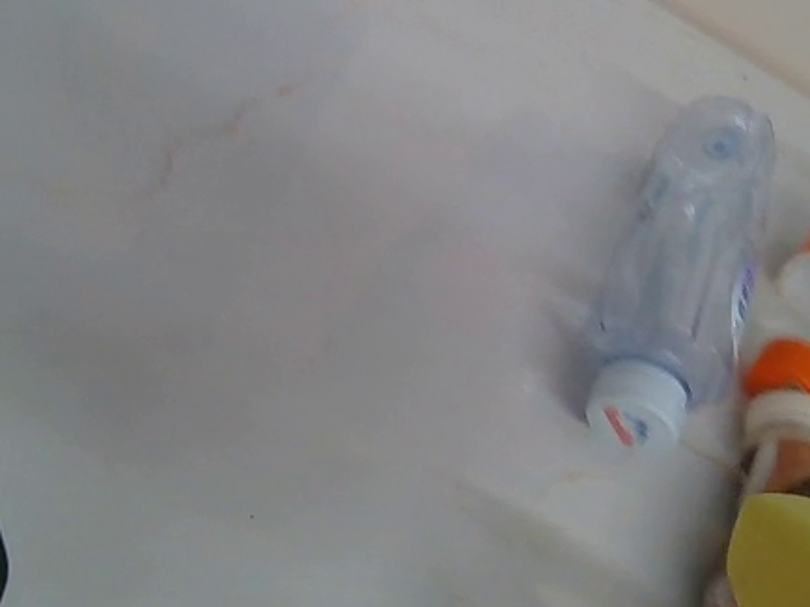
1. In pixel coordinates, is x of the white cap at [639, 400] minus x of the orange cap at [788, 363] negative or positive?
negative
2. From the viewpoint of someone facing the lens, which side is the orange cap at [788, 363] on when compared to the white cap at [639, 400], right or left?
left
